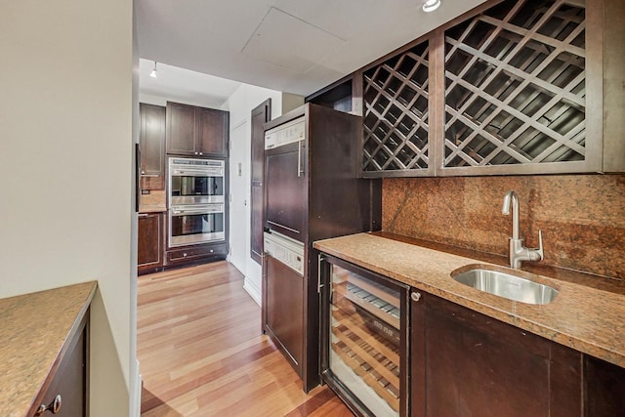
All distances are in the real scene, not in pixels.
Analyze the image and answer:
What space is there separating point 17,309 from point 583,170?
2170 mm

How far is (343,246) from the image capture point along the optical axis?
1.65m

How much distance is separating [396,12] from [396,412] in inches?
80.3

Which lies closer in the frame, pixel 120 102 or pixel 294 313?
pixel 120 102

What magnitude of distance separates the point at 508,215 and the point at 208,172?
4048 mm

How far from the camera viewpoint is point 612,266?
114cm

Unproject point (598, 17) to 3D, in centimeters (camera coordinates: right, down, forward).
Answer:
(106, -71, 96)

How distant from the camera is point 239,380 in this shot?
1.82 m

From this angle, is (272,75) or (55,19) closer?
(55,19)

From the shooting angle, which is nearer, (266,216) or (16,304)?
(16,304)

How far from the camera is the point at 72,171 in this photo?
1103 millimetres

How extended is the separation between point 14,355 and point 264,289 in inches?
66.9

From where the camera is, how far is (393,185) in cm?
208

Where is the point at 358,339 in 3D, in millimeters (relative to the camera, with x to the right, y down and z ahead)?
(288, 813, 1601)

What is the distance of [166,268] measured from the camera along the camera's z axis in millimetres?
4004

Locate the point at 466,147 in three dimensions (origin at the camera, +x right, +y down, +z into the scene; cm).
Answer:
(85, -33, 142)

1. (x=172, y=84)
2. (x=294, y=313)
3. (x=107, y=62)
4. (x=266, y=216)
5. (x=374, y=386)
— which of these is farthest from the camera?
(x=172, y=84)

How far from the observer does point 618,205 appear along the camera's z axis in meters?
1.12

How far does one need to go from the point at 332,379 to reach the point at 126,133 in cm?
183

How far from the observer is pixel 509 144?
1.21 metres

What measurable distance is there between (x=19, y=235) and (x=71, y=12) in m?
0.95

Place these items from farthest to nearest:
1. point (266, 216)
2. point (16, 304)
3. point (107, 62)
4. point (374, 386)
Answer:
point (266, 216), point (374, 386), point (107, 62), point (16, 304)

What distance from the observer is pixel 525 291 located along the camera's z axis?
1.24 m
